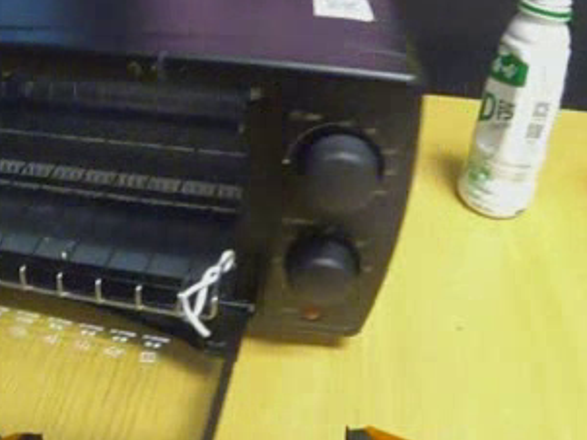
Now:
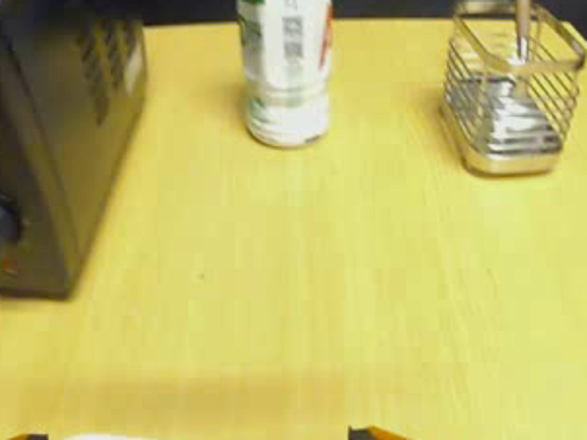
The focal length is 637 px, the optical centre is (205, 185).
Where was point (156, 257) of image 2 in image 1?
[416, 312]
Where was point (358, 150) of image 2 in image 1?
[554, 224]
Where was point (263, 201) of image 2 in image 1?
[494, 265]
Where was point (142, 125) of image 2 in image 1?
hidden
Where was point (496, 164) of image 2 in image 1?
out of view
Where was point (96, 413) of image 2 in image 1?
out of view
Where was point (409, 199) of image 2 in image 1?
out of view
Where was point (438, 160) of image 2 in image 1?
out of view
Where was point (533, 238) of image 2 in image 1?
out of view
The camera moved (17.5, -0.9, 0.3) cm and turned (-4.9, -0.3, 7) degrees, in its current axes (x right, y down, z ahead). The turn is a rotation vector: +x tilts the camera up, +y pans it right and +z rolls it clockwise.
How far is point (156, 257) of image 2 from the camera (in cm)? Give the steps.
In image 1: (416, 312)
Lens distortion: too large to triangulate
Depth: about 38.6 cm
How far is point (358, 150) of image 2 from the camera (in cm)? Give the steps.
In image 1: (554, 224)
Lens distortion: too large to triangulate
Depth: about 45.4 cm
